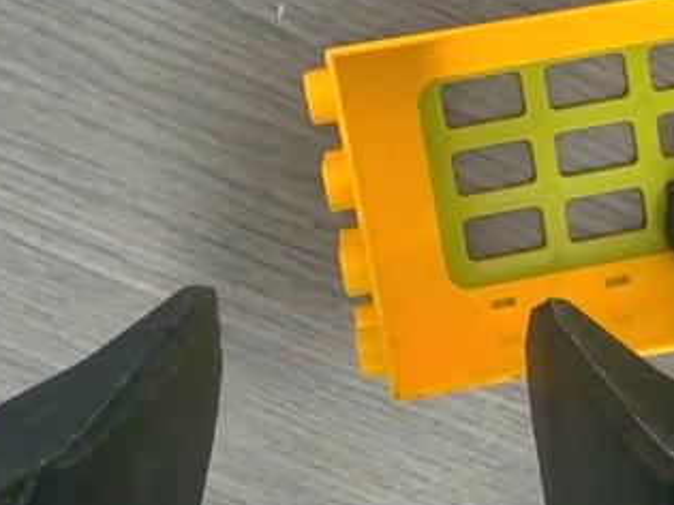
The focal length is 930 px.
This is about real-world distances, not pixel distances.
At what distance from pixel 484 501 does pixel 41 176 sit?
0.118m

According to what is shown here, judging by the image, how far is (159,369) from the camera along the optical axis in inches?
4.42

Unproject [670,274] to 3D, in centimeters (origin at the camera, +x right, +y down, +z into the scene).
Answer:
(6.9, 0.5, 18.7)

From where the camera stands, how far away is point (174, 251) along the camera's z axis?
0.639 ft

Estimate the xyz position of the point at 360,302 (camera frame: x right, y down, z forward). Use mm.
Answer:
(5, 10, 196)

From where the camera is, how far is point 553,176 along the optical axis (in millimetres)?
190

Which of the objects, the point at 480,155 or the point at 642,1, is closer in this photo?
the point at 642,1

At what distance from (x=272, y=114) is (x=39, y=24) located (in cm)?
4.9

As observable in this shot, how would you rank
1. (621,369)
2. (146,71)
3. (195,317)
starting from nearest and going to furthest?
(621,369) → (195,317) → (146,71)

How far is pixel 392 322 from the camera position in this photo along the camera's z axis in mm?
190

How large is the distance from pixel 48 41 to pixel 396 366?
0.094 m

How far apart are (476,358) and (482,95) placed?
5.3 centimetres

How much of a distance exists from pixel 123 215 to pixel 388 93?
6.0 cm

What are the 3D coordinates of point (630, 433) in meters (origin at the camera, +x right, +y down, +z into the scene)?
(0.028, 0.017, 0.088)

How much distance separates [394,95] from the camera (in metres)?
0.186

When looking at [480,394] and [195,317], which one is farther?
[480,394]

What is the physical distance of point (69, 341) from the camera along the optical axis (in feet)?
0.654

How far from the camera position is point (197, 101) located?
7.41 inches

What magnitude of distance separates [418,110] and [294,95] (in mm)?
25

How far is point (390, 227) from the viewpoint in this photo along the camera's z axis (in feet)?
0.629

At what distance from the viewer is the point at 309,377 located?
0.659ft

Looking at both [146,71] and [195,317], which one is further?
[146,71]

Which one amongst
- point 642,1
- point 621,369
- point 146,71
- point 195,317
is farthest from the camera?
point 146,71
